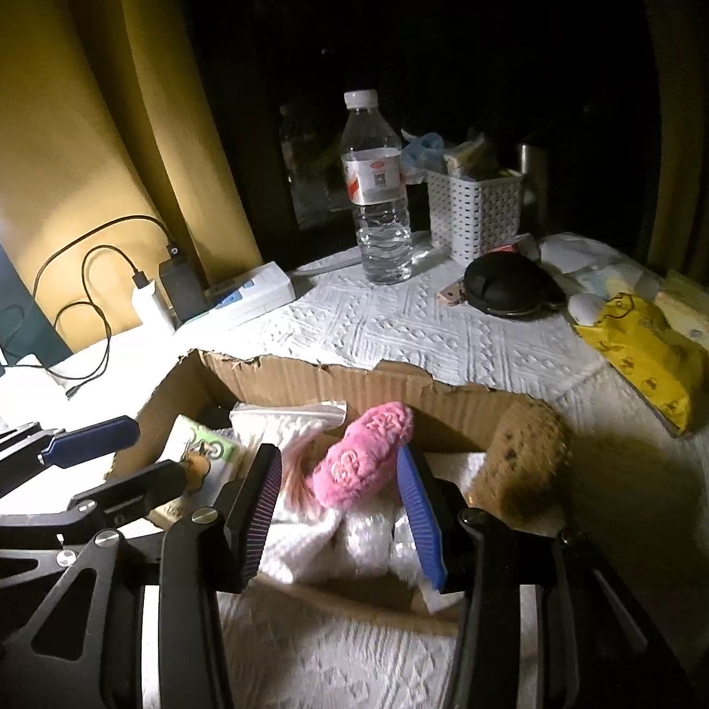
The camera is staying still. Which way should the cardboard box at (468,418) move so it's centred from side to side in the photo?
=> Left
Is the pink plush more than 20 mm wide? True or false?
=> True
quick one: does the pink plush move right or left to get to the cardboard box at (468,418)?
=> Right
